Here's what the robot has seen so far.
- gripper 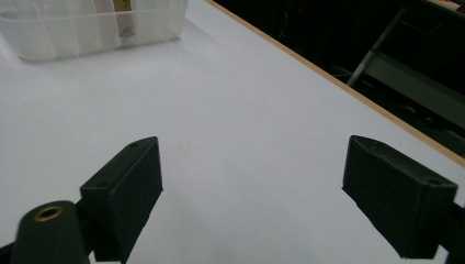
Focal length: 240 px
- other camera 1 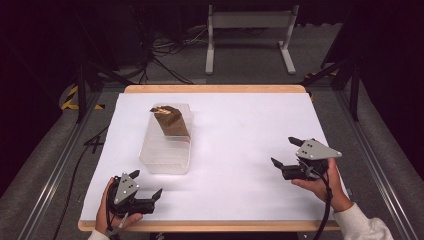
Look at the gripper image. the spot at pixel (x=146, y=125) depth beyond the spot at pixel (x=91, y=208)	7.2 inches.
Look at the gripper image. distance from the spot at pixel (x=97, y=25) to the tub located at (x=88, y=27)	0.4 inches.
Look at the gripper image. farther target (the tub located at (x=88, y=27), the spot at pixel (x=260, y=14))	The spot at pixel (x=260, y=14).
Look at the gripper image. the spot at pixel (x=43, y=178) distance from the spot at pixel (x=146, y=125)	3.7 inches.
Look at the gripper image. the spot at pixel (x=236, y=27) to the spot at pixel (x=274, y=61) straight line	4.7 inches.
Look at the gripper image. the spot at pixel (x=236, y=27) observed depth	18.5 inches.
